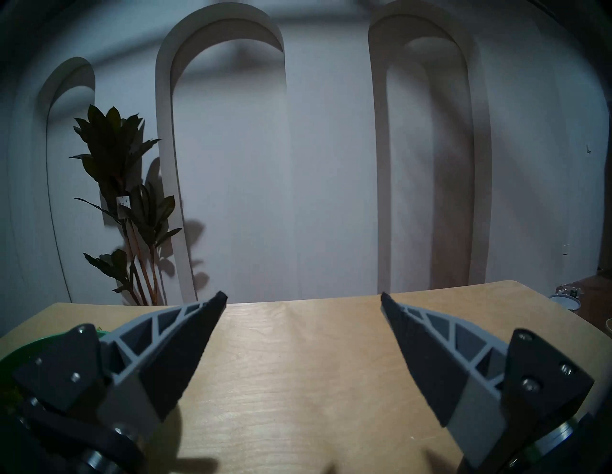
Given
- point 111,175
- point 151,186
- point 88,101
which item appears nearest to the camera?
point 111,175

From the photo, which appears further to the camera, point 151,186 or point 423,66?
point 423,66

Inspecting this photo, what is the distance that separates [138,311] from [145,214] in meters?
1.05

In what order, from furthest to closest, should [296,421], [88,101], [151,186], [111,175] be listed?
[88,101] > [151,186] > [111,175] > [296,421]

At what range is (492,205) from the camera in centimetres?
136.9

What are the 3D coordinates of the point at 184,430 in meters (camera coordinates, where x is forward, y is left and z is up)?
(0.210, 0.126, -0.206)

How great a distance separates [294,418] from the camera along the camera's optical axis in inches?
8.96

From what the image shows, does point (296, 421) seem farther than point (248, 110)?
No

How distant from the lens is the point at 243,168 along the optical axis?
4.996 feet

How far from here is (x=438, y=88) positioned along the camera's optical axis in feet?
4.64

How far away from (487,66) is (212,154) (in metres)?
1.93

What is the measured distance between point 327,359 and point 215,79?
5.723ft

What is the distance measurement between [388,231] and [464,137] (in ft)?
2.81

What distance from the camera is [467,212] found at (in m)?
1.57

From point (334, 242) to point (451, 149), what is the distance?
1058 mm

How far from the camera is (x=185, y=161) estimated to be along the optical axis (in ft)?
4.97

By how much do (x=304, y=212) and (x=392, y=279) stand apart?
2.703 feet

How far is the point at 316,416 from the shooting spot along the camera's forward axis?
229 millimetres

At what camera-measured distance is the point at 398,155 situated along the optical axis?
1504 mm

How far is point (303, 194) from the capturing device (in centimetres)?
137.2

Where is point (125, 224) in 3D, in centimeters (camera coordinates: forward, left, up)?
(126.3, 104.4, 7.7)

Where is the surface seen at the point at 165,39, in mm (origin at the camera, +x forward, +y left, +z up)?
(1176, 853, 1233)

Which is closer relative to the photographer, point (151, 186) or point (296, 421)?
point (296, 421)
